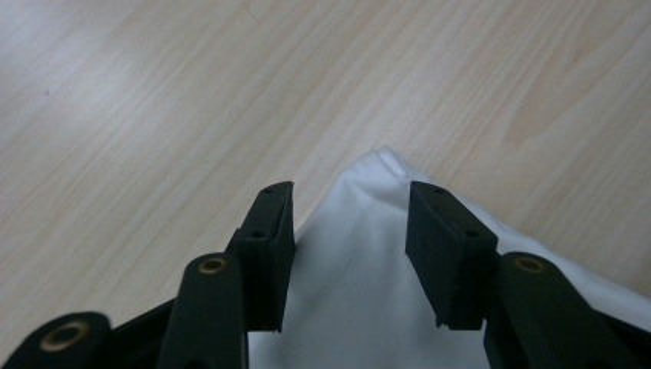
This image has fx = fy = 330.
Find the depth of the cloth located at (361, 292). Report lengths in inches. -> 5.0in.
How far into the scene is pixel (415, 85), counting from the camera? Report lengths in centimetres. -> 16.4cm.
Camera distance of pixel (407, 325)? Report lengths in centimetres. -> 11.8cm.
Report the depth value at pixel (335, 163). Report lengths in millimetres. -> 160mm.
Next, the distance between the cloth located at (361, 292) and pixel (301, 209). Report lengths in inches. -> 1.9in.
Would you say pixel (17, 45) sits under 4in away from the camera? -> No.
